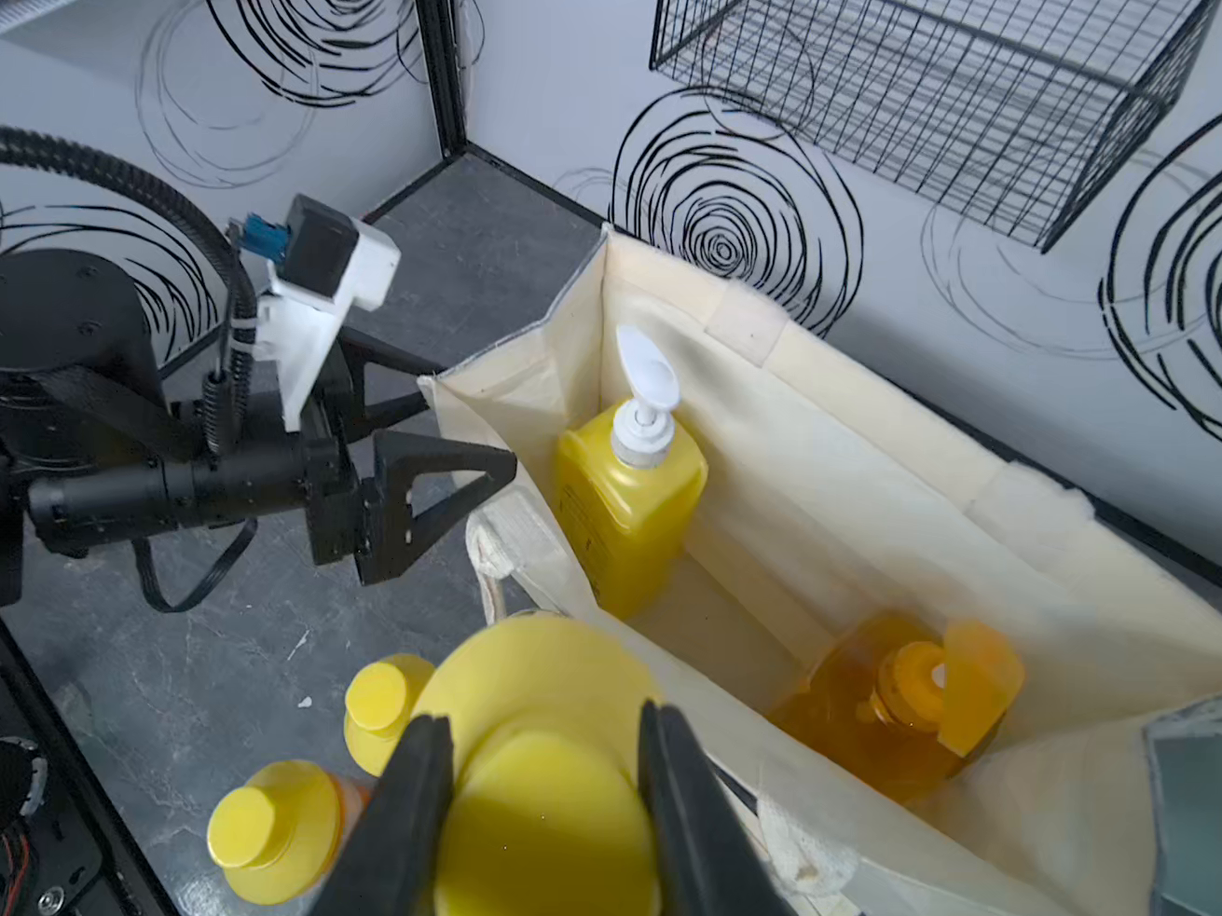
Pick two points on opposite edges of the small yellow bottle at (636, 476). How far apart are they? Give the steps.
True size ≈ 9.0 cm
Opposite edges: (557, 447), (698, 499)
Apparent size = √((698 - 557)² + (499 - 447)²) = 150 px
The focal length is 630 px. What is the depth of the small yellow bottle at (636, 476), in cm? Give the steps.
Depth = focal length × true size / apparent size = 630 × 9.0 / 150 = 37.8 cm
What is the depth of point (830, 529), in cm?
37.4
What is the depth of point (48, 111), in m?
0.55
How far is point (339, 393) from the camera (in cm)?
30.4
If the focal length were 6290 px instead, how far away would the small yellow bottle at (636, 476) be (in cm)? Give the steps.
Depth = focal length × true size / apparent size = 6290 × 9.0 / 150 = 377.4 cm
